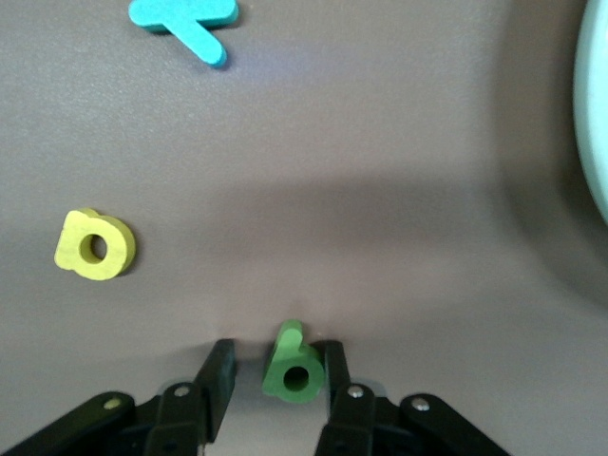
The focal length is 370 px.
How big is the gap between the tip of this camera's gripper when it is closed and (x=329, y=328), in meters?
0.029

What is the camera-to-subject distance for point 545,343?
15.8 cm

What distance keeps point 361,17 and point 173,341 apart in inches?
5.72

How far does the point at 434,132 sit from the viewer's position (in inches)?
5.43

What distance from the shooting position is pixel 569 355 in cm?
15.9

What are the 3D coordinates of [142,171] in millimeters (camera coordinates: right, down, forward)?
(-62, -22, 138)

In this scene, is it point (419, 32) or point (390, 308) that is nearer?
point (419, 32)

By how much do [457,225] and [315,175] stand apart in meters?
0.060

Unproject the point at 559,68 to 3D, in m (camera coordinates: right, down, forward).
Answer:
(0.092, -0.059, 0.133)

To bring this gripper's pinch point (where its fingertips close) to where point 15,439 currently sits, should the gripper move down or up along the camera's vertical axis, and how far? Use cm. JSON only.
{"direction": "down", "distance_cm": 3.3}

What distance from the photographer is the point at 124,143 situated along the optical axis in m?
0.136

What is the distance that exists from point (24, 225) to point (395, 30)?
158mm

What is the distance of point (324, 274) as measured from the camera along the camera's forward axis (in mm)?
149

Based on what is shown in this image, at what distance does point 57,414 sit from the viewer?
15.9 cm

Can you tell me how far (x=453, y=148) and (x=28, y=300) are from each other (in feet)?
0.589

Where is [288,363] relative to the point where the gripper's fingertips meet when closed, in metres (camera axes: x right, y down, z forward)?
(0.004, -0.008, -0.021)

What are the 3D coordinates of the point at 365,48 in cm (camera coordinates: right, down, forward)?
(2.1, -6.5, 13.1)

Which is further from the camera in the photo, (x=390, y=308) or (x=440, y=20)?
(x=390, y=308)

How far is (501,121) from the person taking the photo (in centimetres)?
13.7

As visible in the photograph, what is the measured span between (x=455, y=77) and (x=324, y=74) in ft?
0.158

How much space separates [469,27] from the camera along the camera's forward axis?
130mm

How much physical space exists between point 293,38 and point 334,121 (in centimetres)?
3.2

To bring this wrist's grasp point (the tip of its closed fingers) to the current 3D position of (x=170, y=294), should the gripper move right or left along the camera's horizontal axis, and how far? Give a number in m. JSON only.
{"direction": "left", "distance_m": 0.044}

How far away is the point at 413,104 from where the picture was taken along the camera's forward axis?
136mm
